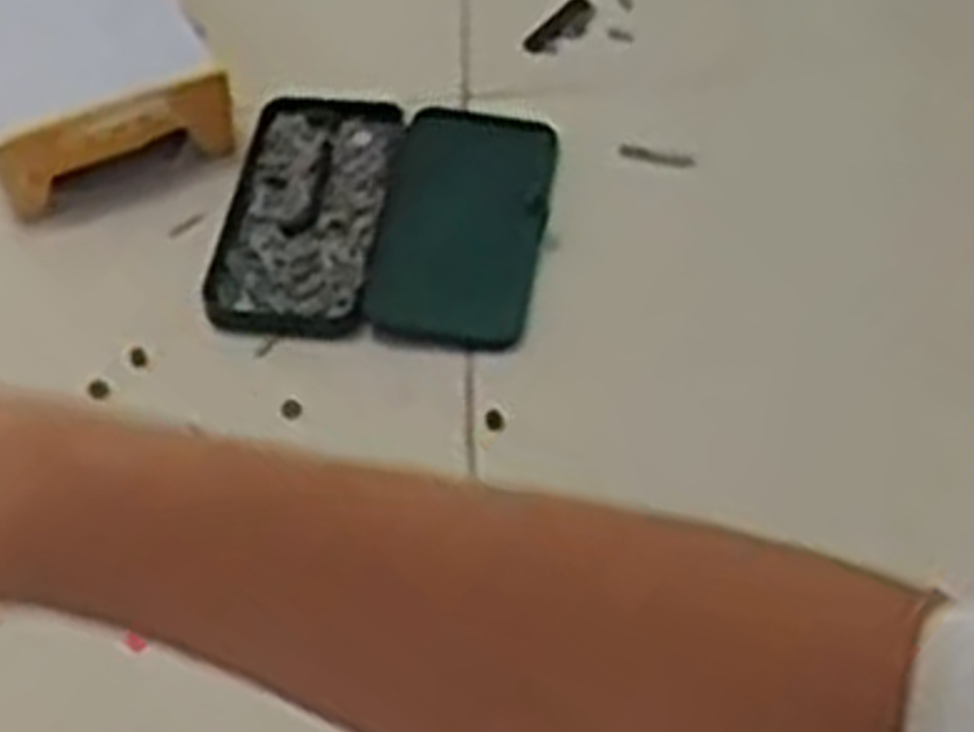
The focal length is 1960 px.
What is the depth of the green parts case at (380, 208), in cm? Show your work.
Edges: (221, 224), (547, 224)
Real span ≈ 25.2 cm
Span in the image = 547 − 221 = 326 px
Distance from the camera = focal length × real span ÷ span in the image = 1960 × 25.2 ÷ 326 = 151.5 cm
